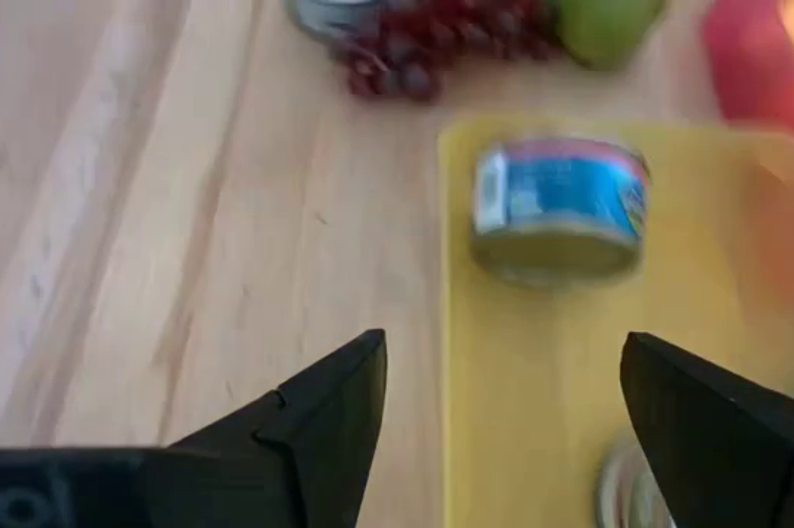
Relative to the gripper, where exactly is the blue can near (557, 208): left/right, above/below, ahead/behind? I need it in centimeters. No need to be exact. Count left and down and forward as positive.
-3, -1, 9

